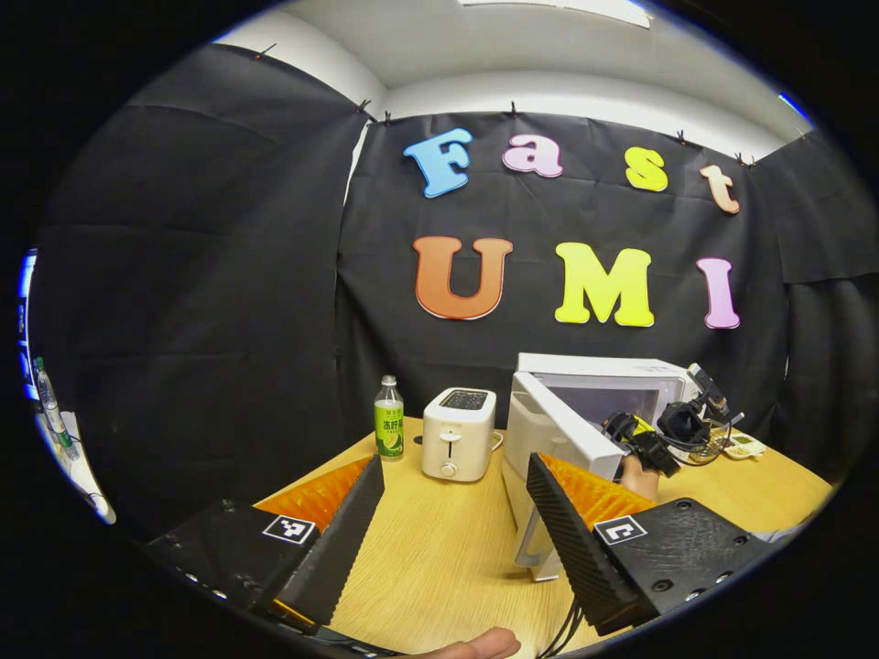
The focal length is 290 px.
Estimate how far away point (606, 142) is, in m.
0.827
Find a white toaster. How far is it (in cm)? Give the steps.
Location: (458, 413)
Opposite edges: (423, 432), (492, 435)
Size in pixels = sqrt((492 - 423)**2 + (435 - 432)**2) = 69 px
Actual size ~ 11.9 cm
Depth = focal length * actual size / size in pixels = 290 * 11.9 / 69 = 50.0 cm
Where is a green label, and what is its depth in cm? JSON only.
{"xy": [389, 415], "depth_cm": 51.5}
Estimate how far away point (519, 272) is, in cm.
88.4
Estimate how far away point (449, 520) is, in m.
0.360
